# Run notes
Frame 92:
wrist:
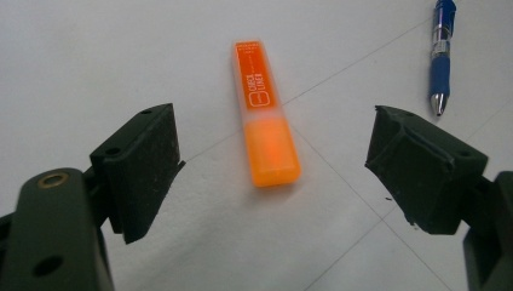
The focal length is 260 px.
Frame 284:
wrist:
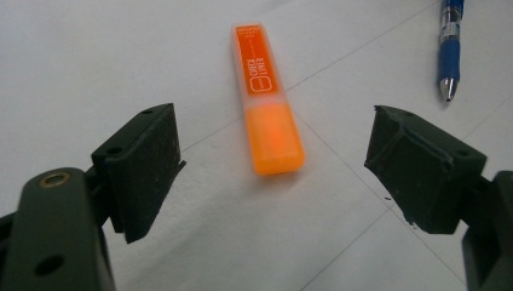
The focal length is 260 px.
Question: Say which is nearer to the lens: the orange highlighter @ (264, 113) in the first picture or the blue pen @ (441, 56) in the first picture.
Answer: The orange highlighter

